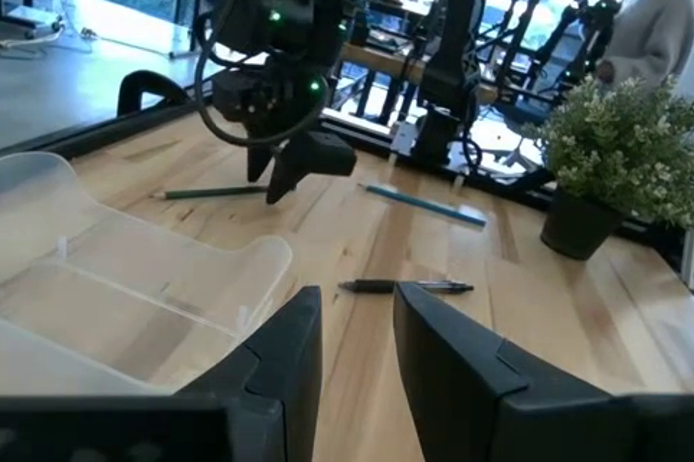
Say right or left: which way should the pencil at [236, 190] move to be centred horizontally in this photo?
right
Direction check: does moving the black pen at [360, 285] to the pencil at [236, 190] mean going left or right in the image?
left
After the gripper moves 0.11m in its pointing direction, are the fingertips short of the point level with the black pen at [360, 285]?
yes
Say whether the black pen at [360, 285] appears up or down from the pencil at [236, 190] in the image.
down
